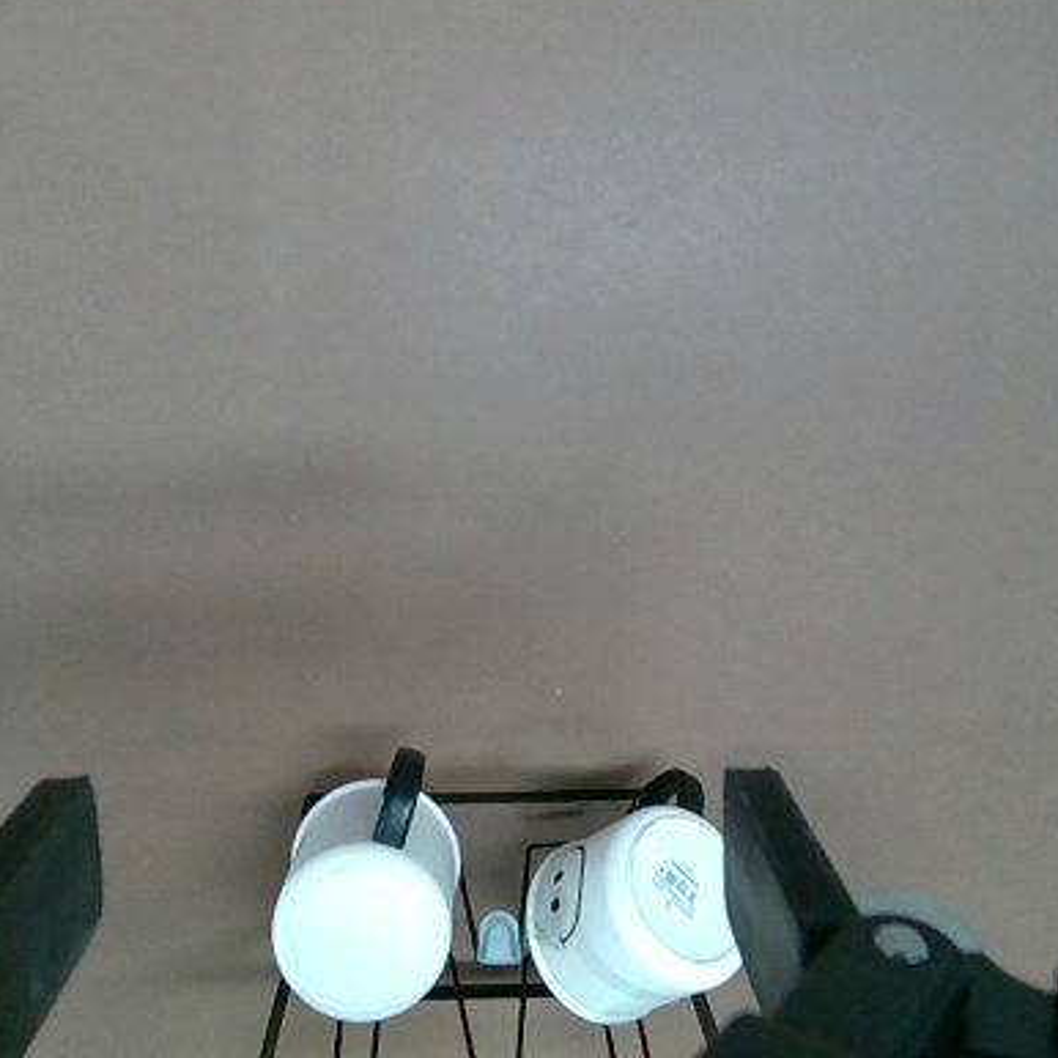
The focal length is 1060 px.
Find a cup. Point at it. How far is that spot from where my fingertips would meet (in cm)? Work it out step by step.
Where the fingertips would meet: pixel (413, 790), depth ≈ 16.4 cm
Cup: pixel (363, 908), depth ≈ 49.4 cm
Ahead = object depth - fingertip depth = 49.4 - 16.4 = 33.0 cm
Right of the fingertips ≈ -4.6 cm
Down from the fingertips ≈ 17.6 cm
Total distance = √(ahead² + right² + down²) = √(33.0² + (-4.6)² + 17.6²) = 37.7 cm
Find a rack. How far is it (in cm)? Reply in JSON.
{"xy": [522, 990], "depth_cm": 60.5}
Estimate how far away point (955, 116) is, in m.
0.631
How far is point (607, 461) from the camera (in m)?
0.645
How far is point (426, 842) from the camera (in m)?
0.535
